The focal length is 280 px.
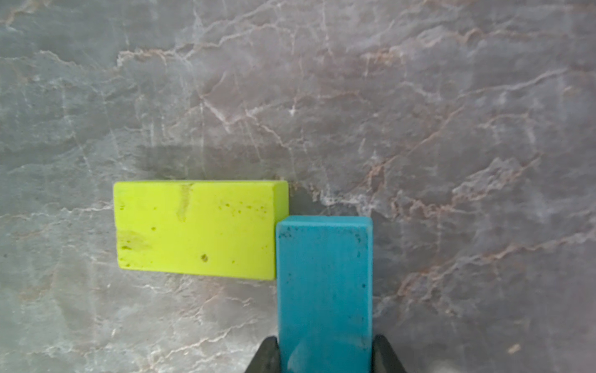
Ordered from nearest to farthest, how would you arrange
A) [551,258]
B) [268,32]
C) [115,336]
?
[551,258]
[268,32]
[115,336]

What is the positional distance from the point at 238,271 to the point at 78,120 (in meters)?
0.097

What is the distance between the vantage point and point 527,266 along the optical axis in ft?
0.263

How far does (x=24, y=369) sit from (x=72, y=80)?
0.131 meters

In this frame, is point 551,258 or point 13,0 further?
point 13,0

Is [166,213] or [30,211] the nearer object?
[166,213]

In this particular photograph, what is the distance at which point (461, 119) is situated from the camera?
3.33 inches

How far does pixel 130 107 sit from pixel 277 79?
0.063 m

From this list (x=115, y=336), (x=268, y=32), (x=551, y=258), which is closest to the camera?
(x=551, y=258)

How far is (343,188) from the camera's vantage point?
0.096 meters

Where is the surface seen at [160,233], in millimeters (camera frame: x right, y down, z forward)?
(-46, 15, 100)

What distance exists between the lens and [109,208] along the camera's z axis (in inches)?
5.00

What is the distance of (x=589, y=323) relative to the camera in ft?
0.247

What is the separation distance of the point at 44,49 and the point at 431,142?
0.533 ft

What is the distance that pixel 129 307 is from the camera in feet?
0.416

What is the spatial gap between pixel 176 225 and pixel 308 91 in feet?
0.203

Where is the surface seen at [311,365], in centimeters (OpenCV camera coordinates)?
(0.5, 5.2, 8.5)

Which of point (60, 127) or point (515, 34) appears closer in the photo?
point (515, 34)

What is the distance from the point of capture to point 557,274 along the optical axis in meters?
0.078

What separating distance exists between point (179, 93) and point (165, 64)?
12 millimetres

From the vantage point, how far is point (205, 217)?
0.094m

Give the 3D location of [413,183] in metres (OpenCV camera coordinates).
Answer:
(0.039, -0.001, 0.090)

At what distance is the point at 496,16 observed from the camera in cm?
8.1
